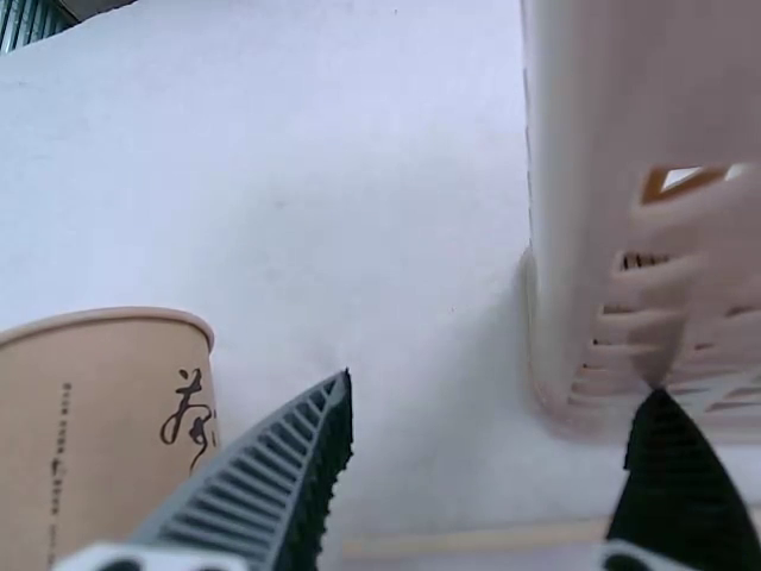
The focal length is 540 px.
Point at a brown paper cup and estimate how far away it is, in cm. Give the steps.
Pixel: (109, 415)
Edges: (108, 309), (108, 538)
Apparent size = 538 - 309 = 229 px
Actual size ≈ 5.7 cm
Depth = focal length * actual size / apparent size = 540 * 5.7 / 229 = 13.4 cm
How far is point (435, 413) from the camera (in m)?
0.18
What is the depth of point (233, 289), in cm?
21.7
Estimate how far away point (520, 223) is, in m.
0.20
